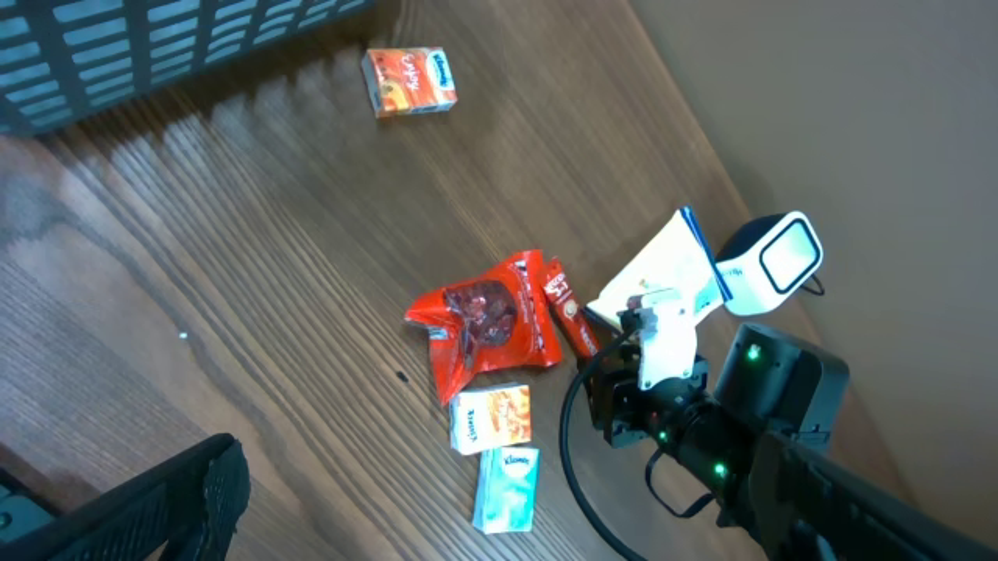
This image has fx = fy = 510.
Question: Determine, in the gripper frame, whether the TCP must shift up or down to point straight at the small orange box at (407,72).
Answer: up

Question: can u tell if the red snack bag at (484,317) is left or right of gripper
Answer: left

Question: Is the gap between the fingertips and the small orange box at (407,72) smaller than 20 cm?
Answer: nope

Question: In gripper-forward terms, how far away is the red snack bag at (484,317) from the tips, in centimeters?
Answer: 30.2

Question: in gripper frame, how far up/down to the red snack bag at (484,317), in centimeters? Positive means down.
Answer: 14.4

